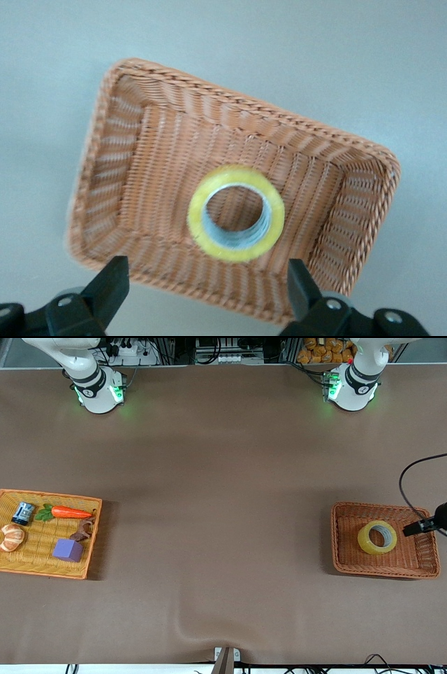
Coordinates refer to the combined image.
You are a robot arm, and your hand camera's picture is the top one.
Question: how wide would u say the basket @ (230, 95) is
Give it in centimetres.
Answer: That'd be about 24.4 cm.

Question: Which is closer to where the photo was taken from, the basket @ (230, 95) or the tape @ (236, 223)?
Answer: The closer one is the basket.

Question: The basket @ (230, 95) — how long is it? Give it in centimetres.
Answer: It measures roughly 34.4 cm.

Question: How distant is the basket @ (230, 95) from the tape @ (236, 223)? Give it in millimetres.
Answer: Around 174 mm.

